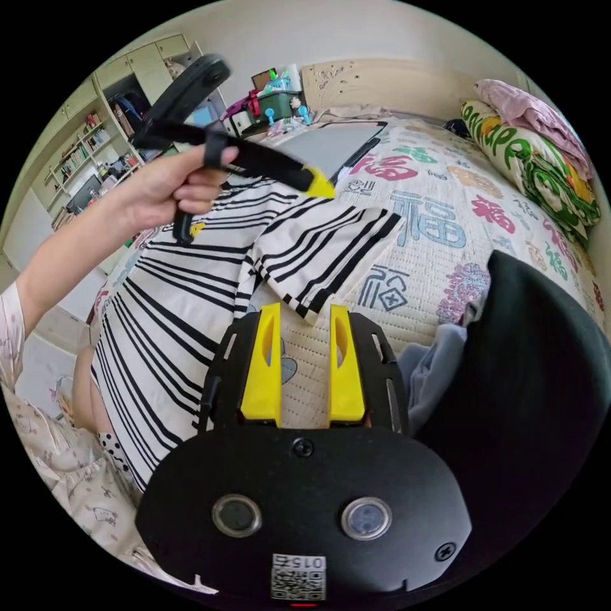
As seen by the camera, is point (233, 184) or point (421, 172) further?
point (233, 184)

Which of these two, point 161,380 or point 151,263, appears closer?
point 161,380

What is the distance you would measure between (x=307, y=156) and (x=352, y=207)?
18.88 inches

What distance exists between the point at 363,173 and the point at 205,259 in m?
0.570

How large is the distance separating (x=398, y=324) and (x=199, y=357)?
357 mm

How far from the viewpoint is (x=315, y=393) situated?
0.253m

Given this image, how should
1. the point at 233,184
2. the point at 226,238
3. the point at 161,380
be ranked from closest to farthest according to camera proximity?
the point at 161,380, the point at 226,238, the point at 233,184

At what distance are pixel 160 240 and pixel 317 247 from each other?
0.739 m

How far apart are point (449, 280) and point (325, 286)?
245 millimetres

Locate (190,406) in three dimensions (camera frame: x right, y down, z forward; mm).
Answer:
(-209, 174, 257)

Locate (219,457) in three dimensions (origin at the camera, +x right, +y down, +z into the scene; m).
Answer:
(-0.026, 0.045, 0.040)

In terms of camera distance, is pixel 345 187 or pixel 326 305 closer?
pixel 326 305

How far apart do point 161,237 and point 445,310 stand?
101.0cm

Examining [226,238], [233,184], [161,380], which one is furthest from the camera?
[233,184]

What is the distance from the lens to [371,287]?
0.994ft

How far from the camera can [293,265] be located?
0.362 meters

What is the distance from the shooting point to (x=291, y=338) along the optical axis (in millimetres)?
299

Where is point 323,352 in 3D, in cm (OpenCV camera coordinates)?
(2.8, 6.8, 27.7)

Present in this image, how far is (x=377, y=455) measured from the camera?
0.136 feet

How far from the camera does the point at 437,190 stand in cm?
39.6

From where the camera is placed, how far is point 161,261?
0.504 m

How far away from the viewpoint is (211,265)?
0.395m

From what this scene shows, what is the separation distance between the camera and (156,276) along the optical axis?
469mm
